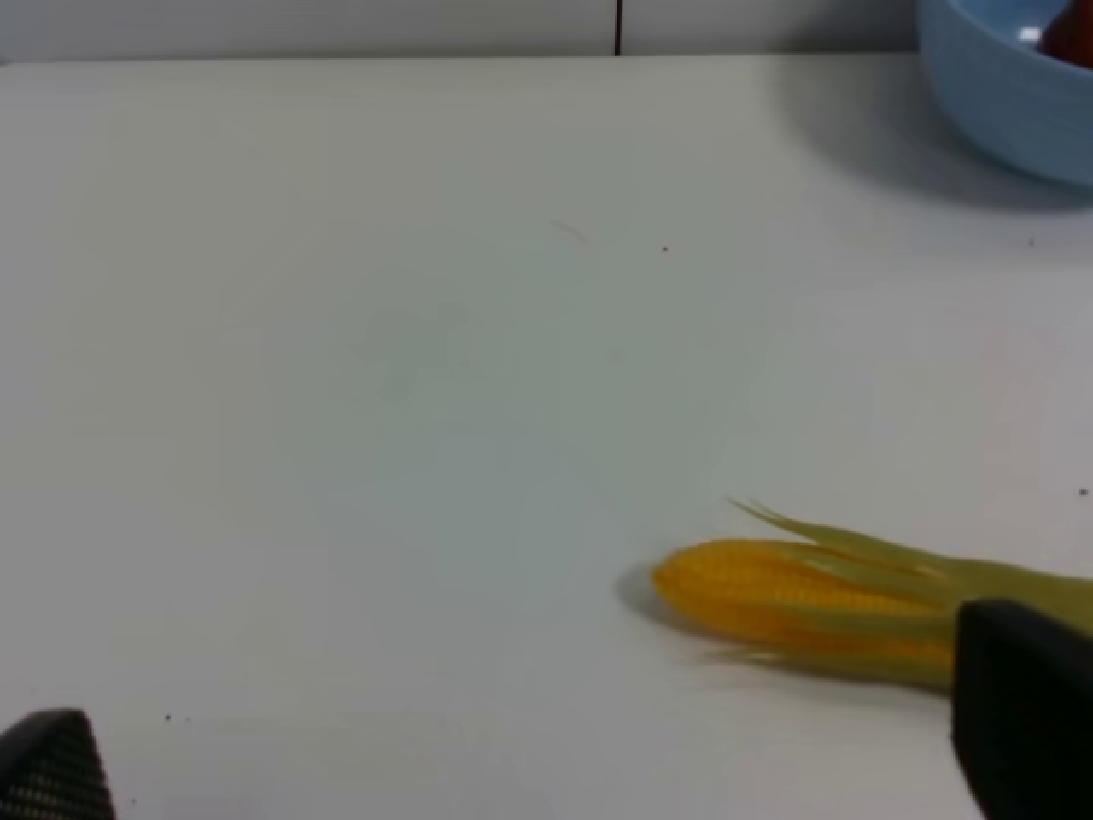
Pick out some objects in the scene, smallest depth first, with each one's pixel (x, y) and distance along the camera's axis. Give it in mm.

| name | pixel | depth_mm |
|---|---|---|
| yellow corn cob | [839, 602] | 391 |
| blue bowl | [1032, 111] | 540 |

